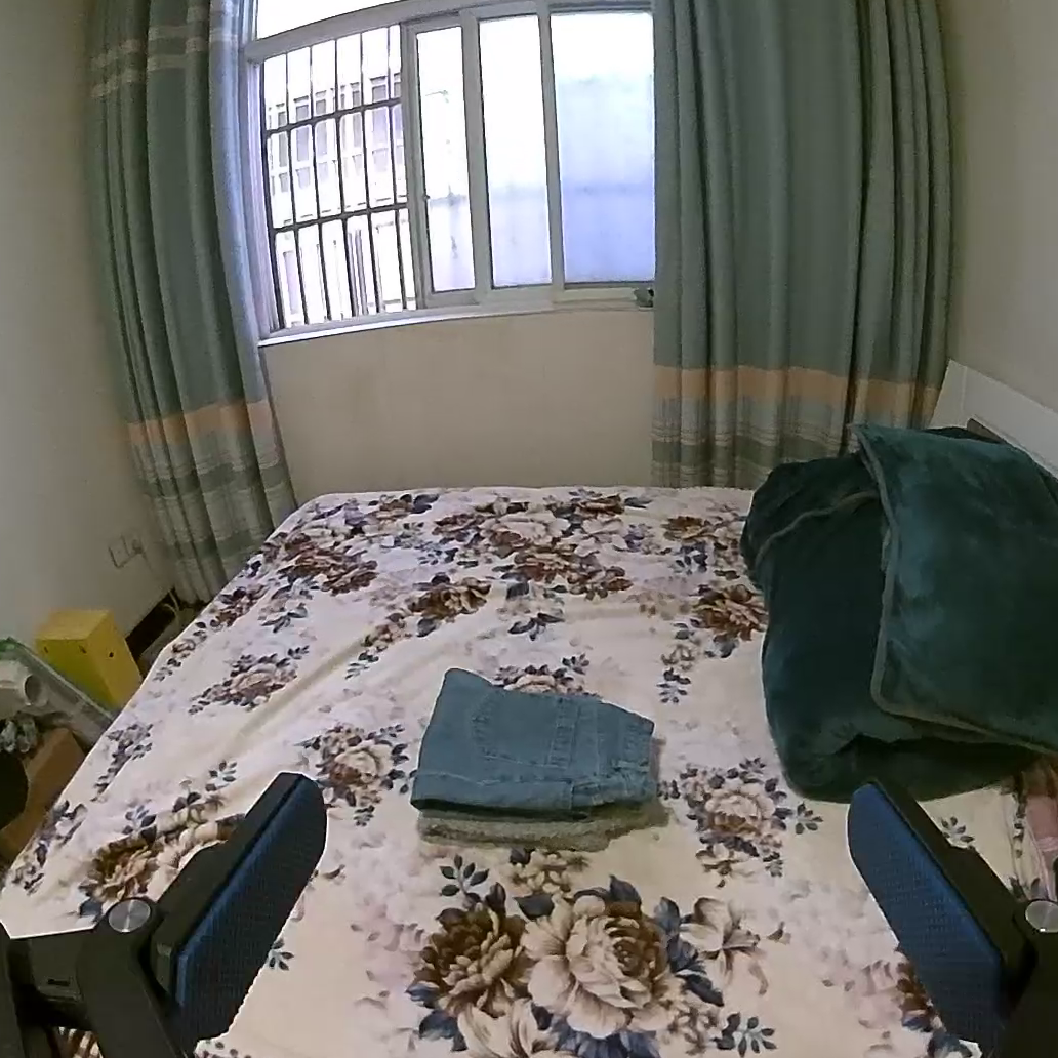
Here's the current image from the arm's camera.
Operator: What would the grey garment seen at column 513, row 755 measure tip to tip? Use a full sentence.
Robot: Measured end to end, the grey garment seen at column 513, row 755 is approximately 29.8 cm.
Operator: Tell me the distance between the camera and the bulky dark green plush blanket. Use a full sentence.
Robot: In this image, the depth of the bulky dark green plush blanket is roughly 70.4 cm.
Operator: checking depth order, the grey garment seen at column 513, row 755 or the yellow box nearer the camera? Use a full sentence.
Robot: Of the grey garment seen at column 513, row 755 and the yellow box, nearest the camera position is the grey garment.
